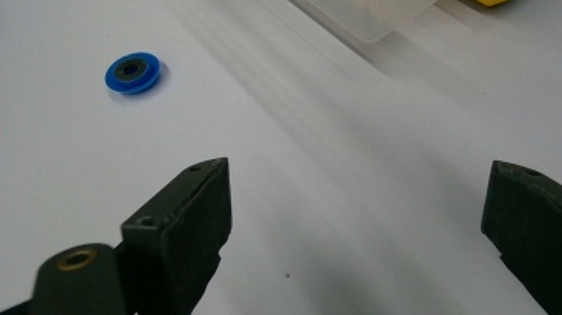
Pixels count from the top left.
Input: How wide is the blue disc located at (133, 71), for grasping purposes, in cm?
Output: Approximately 2.8cm.
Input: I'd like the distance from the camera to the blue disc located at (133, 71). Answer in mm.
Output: Approximately 186mm.
